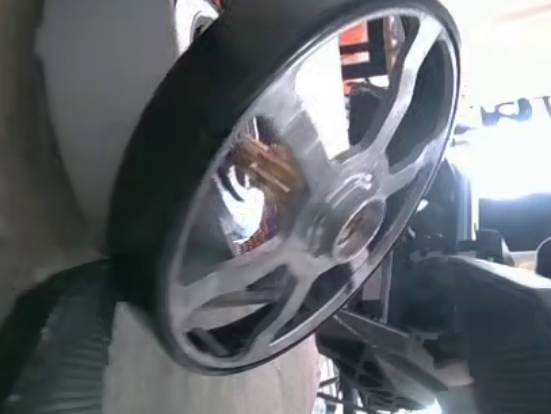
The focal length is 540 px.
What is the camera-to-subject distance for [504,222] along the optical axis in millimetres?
236

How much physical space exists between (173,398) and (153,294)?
0.082 meters

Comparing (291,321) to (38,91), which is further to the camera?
(291,321)

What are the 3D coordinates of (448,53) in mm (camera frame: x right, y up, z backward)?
(34, 30, -110)

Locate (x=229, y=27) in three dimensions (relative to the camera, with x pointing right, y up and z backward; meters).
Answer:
(-0.008, 0.029, -0.089)

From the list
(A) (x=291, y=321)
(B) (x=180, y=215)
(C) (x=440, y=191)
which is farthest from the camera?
(C) (x=440, y=191)

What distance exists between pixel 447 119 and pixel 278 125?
0.052 meters

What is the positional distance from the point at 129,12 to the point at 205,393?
13.0cm

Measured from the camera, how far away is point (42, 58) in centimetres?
10.1

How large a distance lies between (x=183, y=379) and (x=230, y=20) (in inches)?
4.50

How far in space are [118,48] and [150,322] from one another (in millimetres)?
50

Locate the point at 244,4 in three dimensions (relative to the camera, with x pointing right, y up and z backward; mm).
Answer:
(-5, 34, -92)

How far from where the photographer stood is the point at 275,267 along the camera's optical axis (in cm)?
10.9

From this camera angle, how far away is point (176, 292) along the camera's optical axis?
0.290 ft

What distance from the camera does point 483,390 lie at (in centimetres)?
8.7

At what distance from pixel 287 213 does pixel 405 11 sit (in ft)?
0.134

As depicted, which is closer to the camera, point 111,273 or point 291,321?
point 111,273

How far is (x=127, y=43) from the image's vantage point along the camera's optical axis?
95mm

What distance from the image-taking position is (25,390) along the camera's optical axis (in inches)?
2.36

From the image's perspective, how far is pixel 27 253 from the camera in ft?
0.320

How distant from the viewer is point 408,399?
0.611ft

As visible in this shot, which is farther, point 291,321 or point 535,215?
point 535,215

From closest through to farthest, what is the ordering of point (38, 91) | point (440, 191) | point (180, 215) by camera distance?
1. point (180, 215)
2. point (38, 91)
3. point (440, 191)
